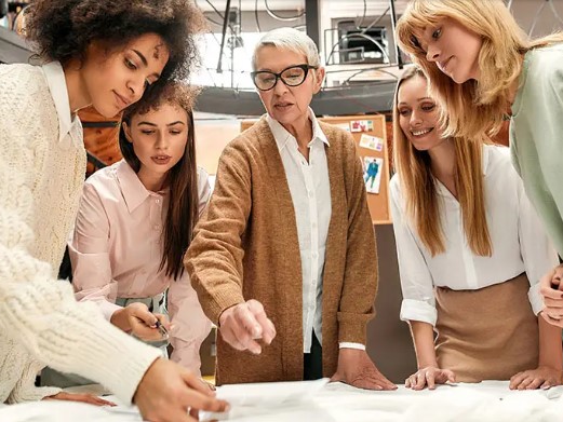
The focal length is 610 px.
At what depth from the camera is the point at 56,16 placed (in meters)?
1.36

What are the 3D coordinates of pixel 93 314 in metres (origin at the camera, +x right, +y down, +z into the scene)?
(-0.28, 0.15, 0.91)

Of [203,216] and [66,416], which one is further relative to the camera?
[203,216]

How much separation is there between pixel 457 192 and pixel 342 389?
0.75m

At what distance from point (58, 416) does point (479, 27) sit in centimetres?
118

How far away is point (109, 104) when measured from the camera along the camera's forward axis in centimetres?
135

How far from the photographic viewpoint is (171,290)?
6.67 ft

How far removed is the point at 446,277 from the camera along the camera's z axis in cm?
186

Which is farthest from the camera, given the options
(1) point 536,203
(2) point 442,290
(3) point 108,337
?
(2) point 442,290

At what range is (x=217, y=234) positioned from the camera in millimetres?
1558

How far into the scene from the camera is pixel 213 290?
142 centimetres

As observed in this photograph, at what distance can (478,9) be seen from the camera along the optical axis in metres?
1.43

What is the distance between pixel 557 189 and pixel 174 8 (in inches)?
36.8

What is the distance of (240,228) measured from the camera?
5.45ft

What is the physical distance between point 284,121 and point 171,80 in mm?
344

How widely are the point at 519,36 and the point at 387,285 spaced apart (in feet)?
6.25

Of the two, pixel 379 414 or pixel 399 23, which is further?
pixel 399 23

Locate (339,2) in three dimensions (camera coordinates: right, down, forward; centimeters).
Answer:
(75, -268, 788)

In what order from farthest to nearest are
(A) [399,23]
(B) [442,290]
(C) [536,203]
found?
(B) [442,290] > (A) [399,23] > (C) [536,203]

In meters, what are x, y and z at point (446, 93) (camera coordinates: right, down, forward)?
(0.45, -0.32, 1.64)

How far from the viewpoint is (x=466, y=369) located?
1.78 m

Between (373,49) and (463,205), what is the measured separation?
5.82 metres

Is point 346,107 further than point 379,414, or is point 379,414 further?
point 346,107
